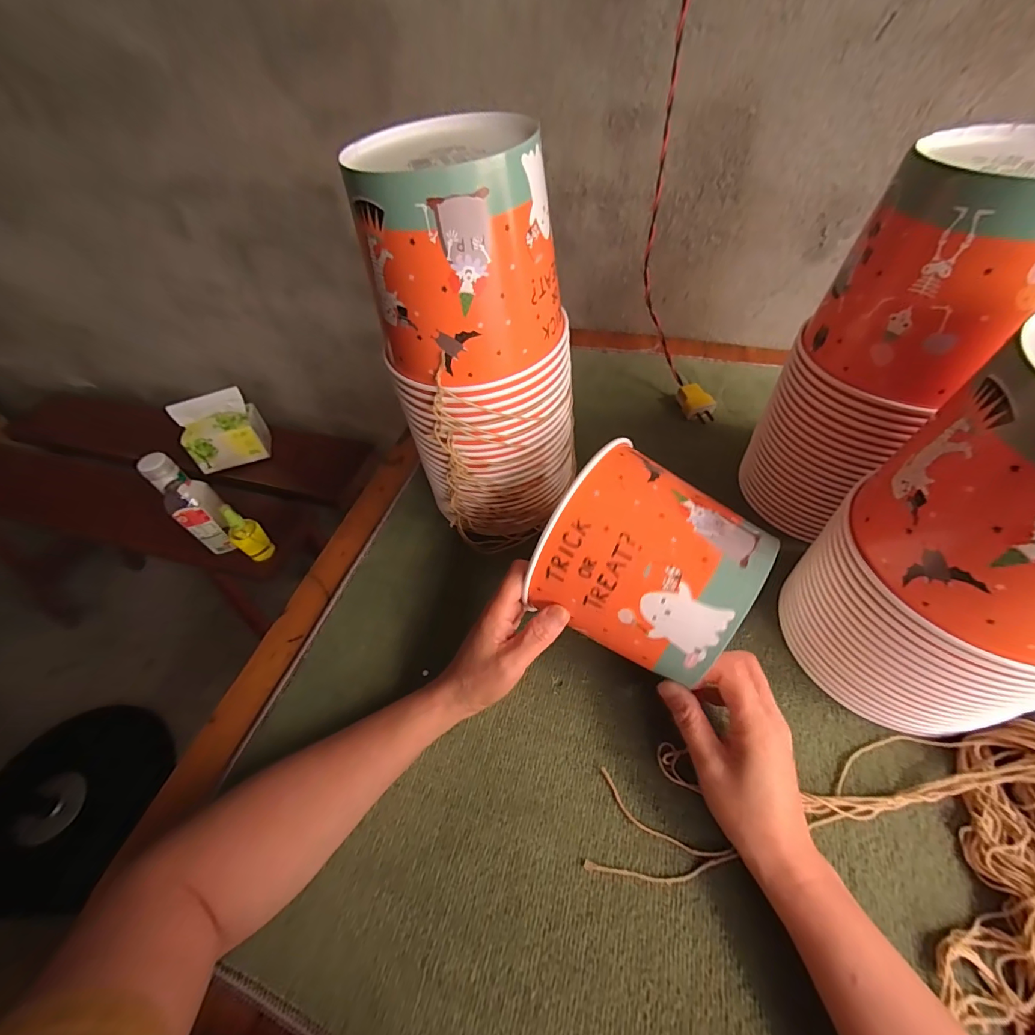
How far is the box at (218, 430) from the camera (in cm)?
87.8
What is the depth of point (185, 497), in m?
0.688
